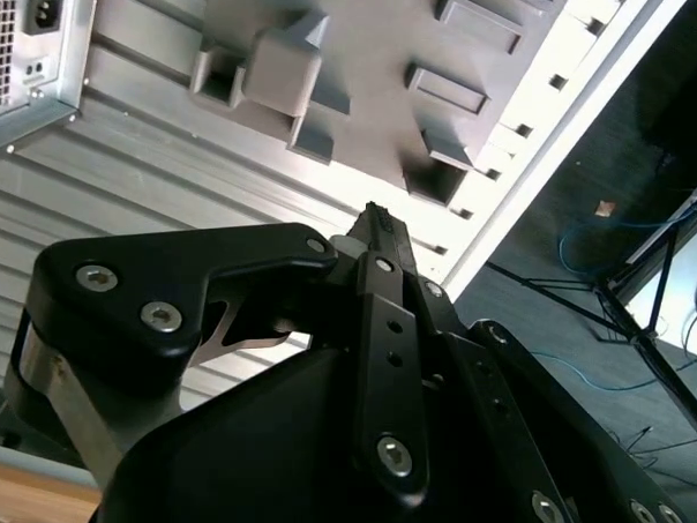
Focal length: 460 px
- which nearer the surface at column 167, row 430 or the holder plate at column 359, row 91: the surface at column 167, row 430
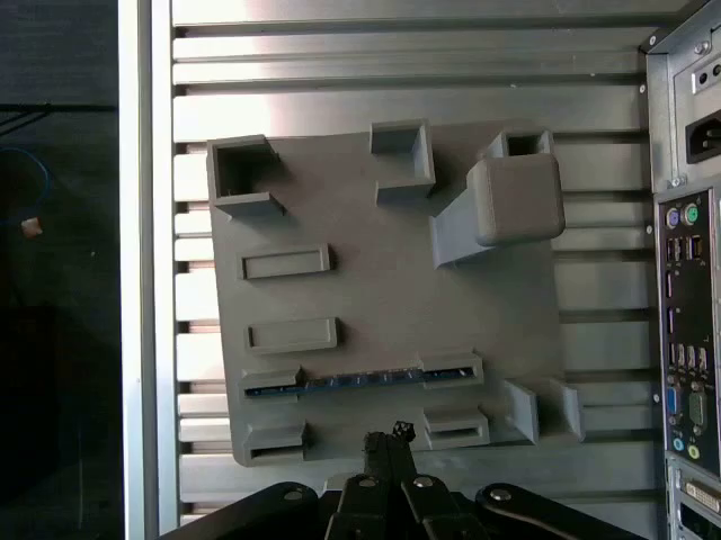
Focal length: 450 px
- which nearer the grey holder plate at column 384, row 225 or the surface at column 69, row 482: the grey holder plate at column 384, row 225
